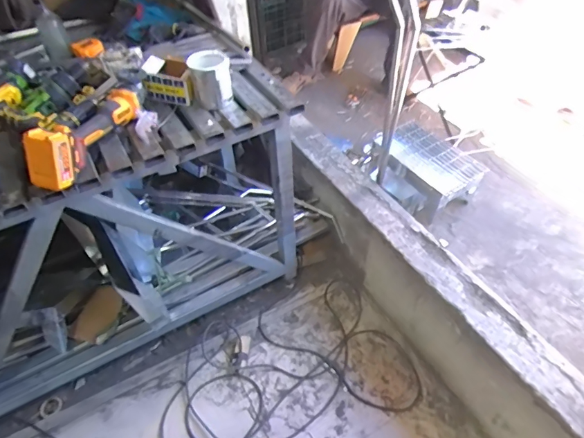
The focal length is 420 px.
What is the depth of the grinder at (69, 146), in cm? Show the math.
Edges: (26, 164), (141, 109)
Physical span ≈ 29.3 cm
Apparent span = sqrt((141 - 26)^2 + (164 - 109)^2) = 127 px
Distance = focal length * physical span / apparent span = 420 * 29.3 / 127 = 96.9 cm
